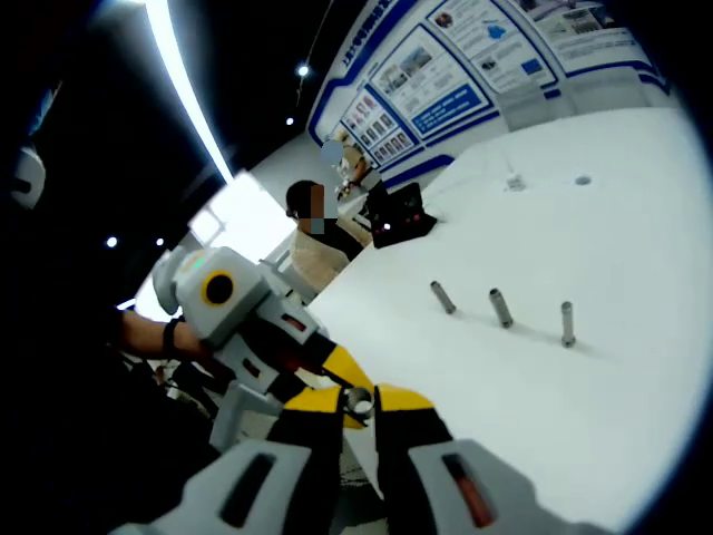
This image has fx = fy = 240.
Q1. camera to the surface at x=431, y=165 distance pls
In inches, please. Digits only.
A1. 108.3

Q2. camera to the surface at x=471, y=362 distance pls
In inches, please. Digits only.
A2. 9.3

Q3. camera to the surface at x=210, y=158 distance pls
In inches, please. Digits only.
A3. 116.9

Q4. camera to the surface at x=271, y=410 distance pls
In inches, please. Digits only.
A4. 11.4

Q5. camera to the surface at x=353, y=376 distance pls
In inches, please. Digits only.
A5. 5.6

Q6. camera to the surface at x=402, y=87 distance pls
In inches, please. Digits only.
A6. 77.1

